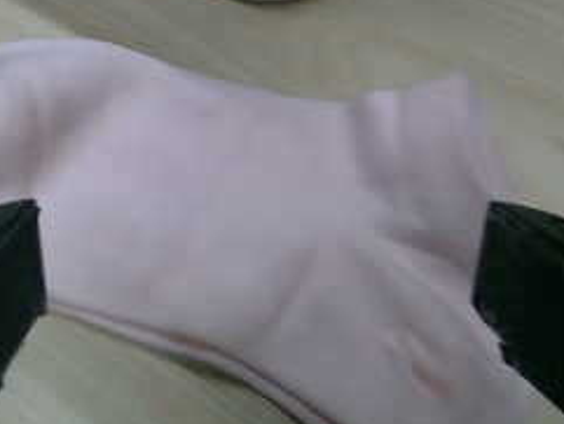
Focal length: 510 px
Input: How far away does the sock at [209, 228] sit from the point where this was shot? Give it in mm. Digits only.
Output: 149
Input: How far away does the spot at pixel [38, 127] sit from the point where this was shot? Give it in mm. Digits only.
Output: 158
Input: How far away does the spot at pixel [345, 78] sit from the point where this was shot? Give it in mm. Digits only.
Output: 171
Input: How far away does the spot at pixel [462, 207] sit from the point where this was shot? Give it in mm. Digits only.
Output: 156
